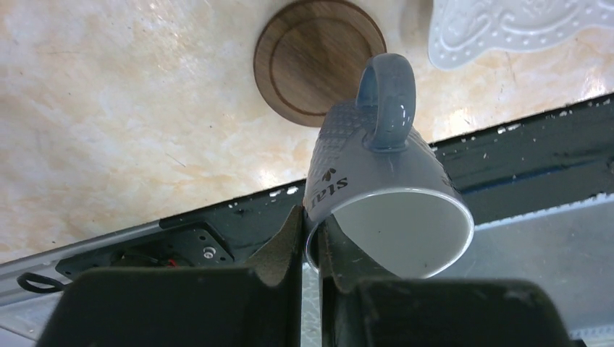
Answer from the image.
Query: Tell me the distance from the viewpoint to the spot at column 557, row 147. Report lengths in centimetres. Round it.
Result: About 26 cm
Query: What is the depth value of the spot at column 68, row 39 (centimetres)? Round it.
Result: About 20 cm
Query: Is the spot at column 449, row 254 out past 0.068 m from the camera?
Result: Yes
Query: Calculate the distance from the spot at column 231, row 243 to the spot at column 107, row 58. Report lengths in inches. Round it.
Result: About 8 in
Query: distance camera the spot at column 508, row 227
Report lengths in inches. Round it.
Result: About 13 in
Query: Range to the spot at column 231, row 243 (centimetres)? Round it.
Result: About 34 cm
